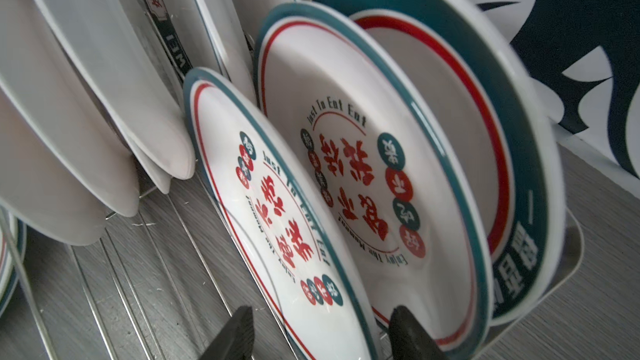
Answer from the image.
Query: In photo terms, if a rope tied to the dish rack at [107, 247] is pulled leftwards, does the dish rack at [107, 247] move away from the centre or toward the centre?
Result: away from the centre
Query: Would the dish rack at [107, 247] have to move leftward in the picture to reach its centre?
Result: no
